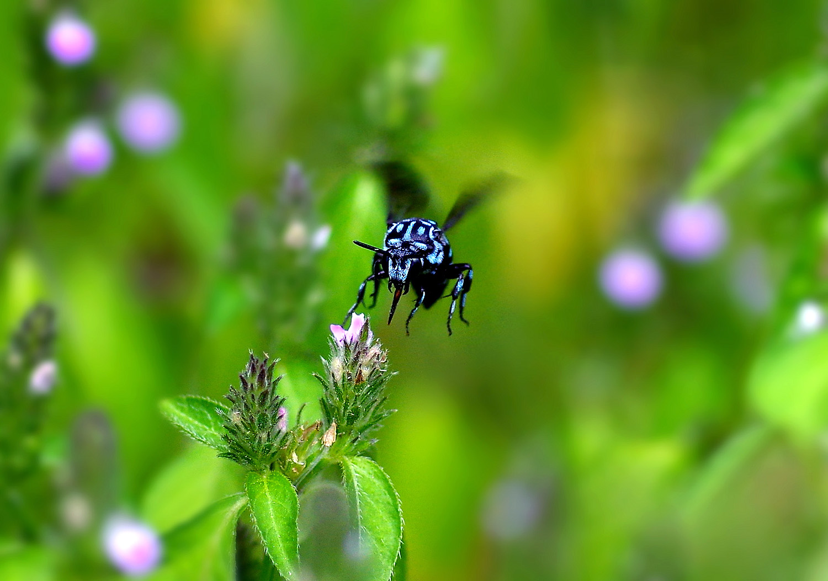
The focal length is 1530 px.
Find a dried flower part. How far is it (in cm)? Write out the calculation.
Pixel: (354, 385)
Edge pixels: (350, 452), (359, 314)
Size in the image = sqrt((359 - 350)^2 + (452 - 314)^2) = 138 px
Real size: about 1.7 cm
Distance from the camera = focal length * real size / size in the image = 1530 * 1.7 / 138 = 18.8 cm
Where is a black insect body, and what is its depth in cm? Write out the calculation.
Pixel: (420, 244)
Edge pixels: (407, 334), (417, 173)
Size in the image = sqrt((417 - 407)^2 + (334 - 173)^2) = 161 px
Real size: about 2.1 cm
Distance from the camera = focal length * real size / size in the image = 1530 * 2.1 / 161 = 20.0 cm
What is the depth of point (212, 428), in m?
0.197
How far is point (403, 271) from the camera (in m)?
0.190
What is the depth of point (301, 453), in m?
0.197
